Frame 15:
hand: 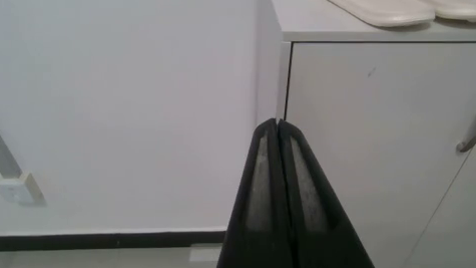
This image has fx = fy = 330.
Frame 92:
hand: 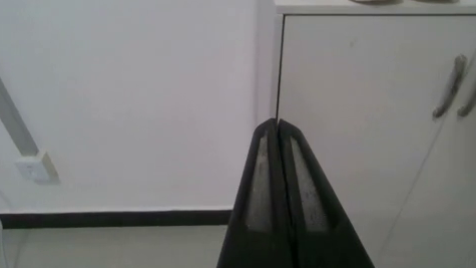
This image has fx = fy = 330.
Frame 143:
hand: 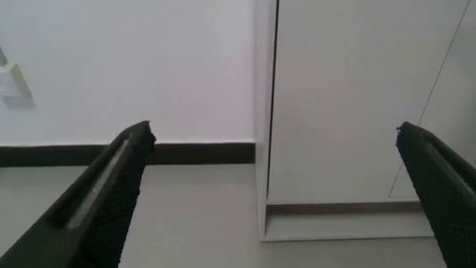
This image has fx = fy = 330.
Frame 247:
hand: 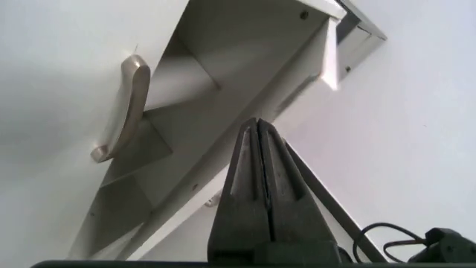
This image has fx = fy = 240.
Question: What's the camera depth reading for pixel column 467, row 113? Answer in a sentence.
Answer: Seen from the camera, pixel column 467, row 113 lies at a depth of 685 mm.

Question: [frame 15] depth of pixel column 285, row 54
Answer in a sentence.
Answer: The distance between the camera and pixel column 285, row 54 comes out to 262 mm.

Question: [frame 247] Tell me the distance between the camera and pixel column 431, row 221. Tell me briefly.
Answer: The depth of pixel column 431, row 221 is 809 mm.

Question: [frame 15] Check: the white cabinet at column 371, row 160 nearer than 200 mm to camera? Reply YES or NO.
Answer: NO

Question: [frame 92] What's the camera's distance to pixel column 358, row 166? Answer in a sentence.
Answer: Pixel column 358, row 166 appears at a camera distance of 440 mm.

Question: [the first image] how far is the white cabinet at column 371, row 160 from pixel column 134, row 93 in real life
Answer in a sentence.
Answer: Going straight from pixel column 134, row 93 to the white cabinet at column 371, row 160 covers 403 mm.

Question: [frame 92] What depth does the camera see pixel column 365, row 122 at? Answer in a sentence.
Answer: Pixel column 365, row 122 has a depth from the camera of 392 mm.

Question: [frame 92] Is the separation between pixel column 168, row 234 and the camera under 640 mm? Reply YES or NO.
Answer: NO

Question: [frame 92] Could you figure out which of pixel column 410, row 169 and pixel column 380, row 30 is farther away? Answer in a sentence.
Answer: As for pixel column 410, row 169 and pixel column 380, row 30, the farther away is pixel column 410, row 169.

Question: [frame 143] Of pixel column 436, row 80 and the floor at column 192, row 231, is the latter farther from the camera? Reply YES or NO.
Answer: YES

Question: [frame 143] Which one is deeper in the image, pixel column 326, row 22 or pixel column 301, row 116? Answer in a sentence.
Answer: Seen from the camera, of pixel column 301, row 116 and pixel column 326, row 22 the further one is pixel column 301, row 116.

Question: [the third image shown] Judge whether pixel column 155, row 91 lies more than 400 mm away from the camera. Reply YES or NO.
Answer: YES

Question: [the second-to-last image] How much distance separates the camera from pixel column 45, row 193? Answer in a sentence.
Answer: The photo places pixel column 45, row 193 at a depth of 717 mm.

